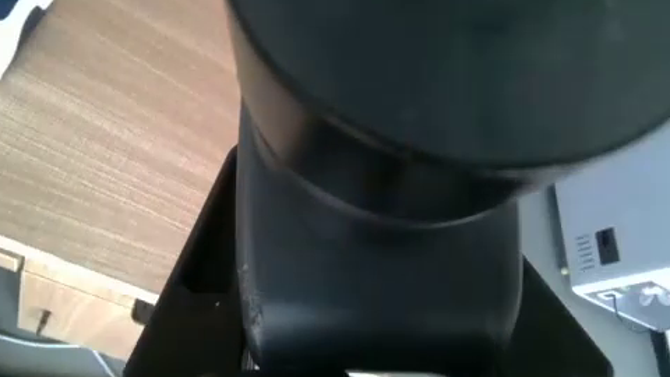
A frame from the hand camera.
Please report the distance between the lens and the spot at pixel (97, 98). about 16 in
Would the spot at pixel (0, 228) be farther from the viewpoint than the spot at pixel (136, 109)? Return a boolean. false
How far does the spot at pixel (27, 120) lie from the point of view of this shot? about 14 in
Could you estimate how far the spot at pixel (116, 7) is from the camera? about 17 in
Work out how far the spot at pixel (208, 150) is from the camera's viewpoint. about 18 in
Find the depth of the spot at pixel (70, 137). about 15 in
